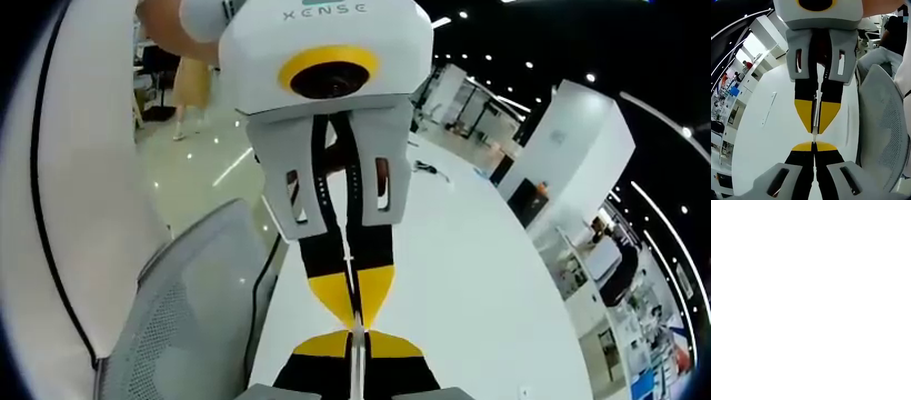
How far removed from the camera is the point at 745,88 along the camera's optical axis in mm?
1895

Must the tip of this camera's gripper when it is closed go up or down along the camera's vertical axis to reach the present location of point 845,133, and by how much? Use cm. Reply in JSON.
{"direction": "down", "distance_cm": 7.7}

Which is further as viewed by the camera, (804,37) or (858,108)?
(858,108)

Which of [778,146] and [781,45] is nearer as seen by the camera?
[778,146]

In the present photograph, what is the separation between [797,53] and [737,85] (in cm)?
434.6

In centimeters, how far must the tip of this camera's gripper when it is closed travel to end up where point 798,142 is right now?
28.6

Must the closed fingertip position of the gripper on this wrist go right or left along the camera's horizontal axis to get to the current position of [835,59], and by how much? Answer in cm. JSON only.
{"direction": "right", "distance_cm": 2.6}

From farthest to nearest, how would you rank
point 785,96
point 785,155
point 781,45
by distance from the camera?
point 781,45 > point 785,96 > point 785,155

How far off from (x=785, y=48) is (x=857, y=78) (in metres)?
4.320

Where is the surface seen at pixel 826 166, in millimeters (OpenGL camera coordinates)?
(12, -54, -56)

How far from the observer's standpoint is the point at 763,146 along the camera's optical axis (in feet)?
1.459

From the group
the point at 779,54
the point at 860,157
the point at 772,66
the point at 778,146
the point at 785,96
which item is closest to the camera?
the point at 860,157

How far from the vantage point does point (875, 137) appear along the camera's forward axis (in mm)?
209

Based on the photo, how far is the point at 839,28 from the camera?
6.5cm

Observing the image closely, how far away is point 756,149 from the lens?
1.495 feet

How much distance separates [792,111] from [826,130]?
0.229 meters

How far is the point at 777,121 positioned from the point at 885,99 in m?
0.542

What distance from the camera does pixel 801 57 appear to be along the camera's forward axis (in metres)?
0.092

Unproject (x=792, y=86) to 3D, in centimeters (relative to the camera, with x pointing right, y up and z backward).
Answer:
(-12.8, 9.8, -60.9)

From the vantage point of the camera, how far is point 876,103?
0.233 meters

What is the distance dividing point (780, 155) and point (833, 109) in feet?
1.374

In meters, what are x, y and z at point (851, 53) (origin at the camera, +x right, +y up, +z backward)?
(0.042, 0.048, -0.075)

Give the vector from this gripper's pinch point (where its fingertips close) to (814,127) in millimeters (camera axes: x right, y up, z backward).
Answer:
(5, 15, 10)

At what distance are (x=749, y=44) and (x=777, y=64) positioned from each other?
10.586 feet

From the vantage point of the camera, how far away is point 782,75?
0.794 metres

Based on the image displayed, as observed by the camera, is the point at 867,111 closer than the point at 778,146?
Yes

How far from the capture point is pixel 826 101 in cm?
9.8
